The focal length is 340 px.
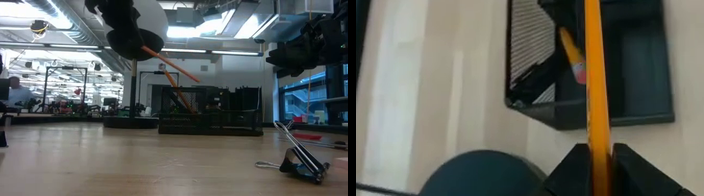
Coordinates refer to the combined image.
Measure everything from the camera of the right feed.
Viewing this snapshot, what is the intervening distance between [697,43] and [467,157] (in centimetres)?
23.4

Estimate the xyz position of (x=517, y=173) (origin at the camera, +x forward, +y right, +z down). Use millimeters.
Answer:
(305, -10, 68)

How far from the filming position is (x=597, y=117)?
109 mm

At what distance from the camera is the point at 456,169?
33.3 cm

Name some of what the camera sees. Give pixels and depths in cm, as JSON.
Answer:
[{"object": "orange pencil", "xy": [592, 69], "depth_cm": 12.1}]

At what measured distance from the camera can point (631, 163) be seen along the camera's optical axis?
8.6cm

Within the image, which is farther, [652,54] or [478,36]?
[478,36]

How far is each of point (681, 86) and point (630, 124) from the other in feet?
0.175

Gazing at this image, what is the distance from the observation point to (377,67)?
439mm

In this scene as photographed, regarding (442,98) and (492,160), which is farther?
(442,98)

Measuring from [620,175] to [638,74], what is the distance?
22.1 centimetres

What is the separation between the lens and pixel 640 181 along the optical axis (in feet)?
0.244

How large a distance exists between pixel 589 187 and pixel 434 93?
334mm

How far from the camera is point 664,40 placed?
0.281m

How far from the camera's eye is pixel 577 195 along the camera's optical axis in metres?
0.069

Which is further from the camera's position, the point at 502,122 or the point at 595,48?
the point at 502,122

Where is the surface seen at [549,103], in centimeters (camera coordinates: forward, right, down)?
(22.5, 1.3, 0.4)

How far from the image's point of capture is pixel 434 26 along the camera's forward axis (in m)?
0.414
